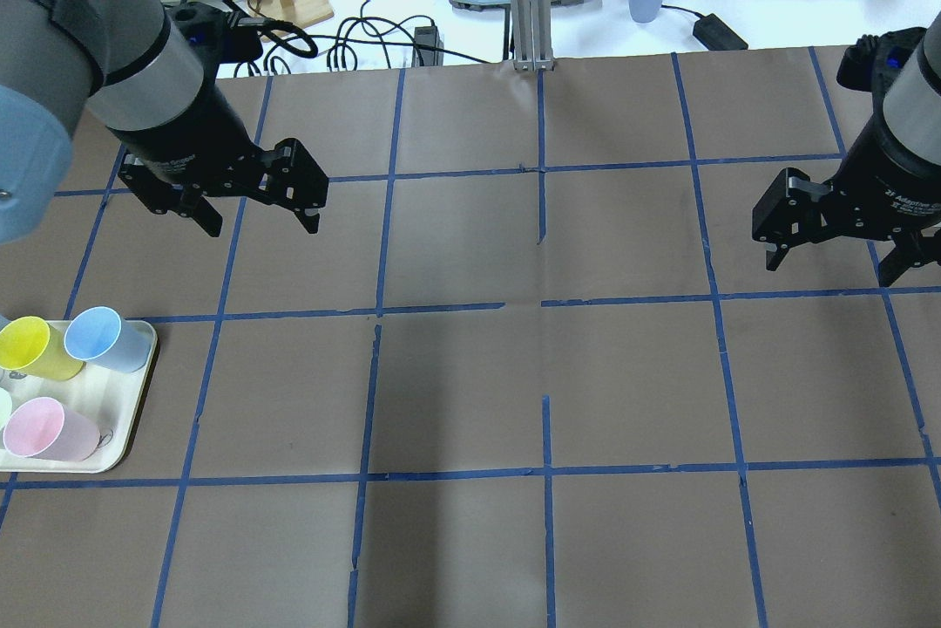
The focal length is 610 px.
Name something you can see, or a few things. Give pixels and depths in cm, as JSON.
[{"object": "aluminium frame post", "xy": [531, 19], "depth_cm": 97.0}, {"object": "black power adapter", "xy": [428, 49], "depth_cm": 118.6}, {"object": "blue cup on desk", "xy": [641, 10], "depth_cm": 118.8}]
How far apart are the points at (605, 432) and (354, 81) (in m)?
0.761
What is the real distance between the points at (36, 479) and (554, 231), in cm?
78.7
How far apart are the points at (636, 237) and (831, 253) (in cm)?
28.6
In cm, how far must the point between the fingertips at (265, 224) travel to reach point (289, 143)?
11.9
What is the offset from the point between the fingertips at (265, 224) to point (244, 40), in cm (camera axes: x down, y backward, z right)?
-11.9, 11.3, 3.4
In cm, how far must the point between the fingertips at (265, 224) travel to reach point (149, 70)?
21.1
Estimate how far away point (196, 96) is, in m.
0.403
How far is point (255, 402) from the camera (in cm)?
84.4
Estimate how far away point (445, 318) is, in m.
0.882
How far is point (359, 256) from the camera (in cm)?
93.7
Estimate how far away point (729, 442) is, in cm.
79.0
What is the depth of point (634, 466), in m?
0.781
